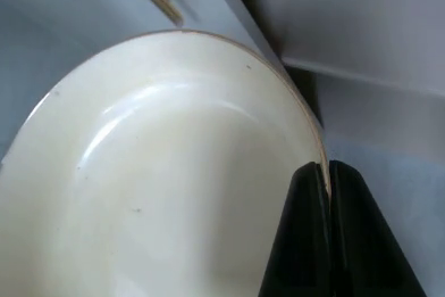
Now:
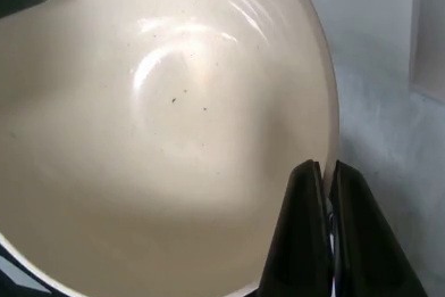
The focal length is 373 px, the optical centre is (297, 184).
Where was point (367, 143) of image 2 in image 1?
hidden
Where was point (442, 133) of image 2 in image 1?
[362, 161]
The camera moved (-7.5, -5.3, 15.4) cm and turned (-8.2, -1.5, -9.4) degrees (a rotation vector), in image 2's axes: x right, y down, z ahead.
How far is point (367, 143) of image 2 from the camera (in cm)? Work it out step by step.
Match in image 1: hidden, so can't triangulate
Depth by eye ~ 69.2 cm
